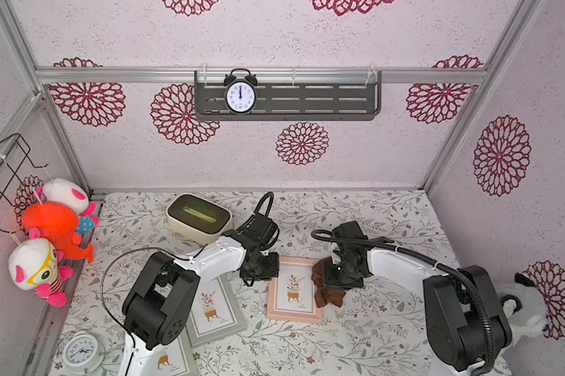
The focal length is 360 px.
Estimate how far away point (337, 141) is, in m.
1.14
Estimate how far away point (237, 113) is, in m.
0.92
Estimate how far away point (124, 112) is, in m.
1.05
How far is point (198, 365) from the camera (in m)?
0.86
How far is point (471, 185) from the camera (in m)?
1.05
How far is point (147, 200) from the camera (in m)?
1.22
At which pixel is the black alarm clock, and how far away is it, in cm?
(240, 85), 90.7 cm
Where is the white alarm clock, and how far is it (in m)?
(84, 352), 0.848 m
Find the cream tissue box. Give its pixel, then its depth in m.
(190, 218), 1.079 m
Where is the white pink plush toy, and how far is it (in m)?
(65, 192), 0.958 m
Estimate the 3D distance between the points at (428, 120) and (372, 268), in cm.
63.5
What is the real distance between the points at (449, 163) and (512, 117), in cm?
27.1
